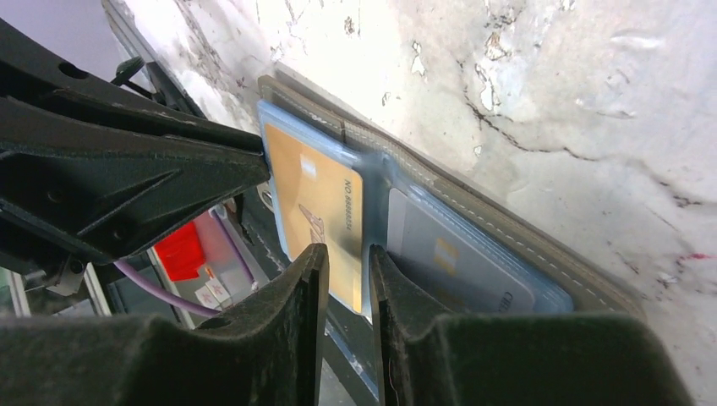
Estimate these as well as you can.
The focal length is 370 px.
Query: How much distance separates the camera from the gold card at pixel (320, 186), in centimeters? Just the number.
Result: 14.2
Query: Left or right: where is the gold card at pixel (320, 186) relative to the jaws?
Result: left
Query: Tell me how far the end effector's fingertips are from the pale VIP credit card at pixel (462, 274). I need it in centimeters. Just the number.
Result: 5.4
